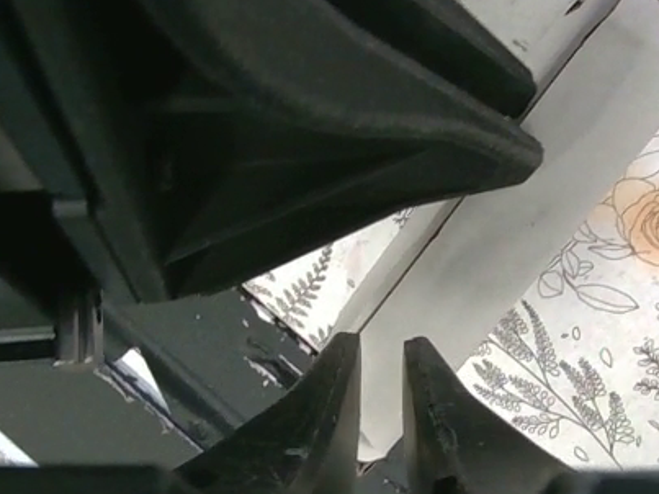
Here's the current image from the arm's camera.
The depth at the paper box seen at (609, 94) is 0.144 m.
From the lens, the spot at pixel (617, 43) is about 0.140 m away.
The depth of the spot at pixel (247, 285) is 0.266 m.
From the look of it, the spot at pixel (187, 177) is 0.115 m from the camera.
Out of the spot at pixel (473, 33) and the spot at pixel (527, 381), closest to the camera is the spot at pixel (473, 33).
The spot at pixel (435, 5) has a depth from the camera of 0.119 m.
Taking depth into account, the paper box seen at (609, 94) and the spot at pixel (187, 177) are 0.088 m apart.
Seen from the camera, the spot at pixel (231, 347) lies at a depth of 0.272 m.
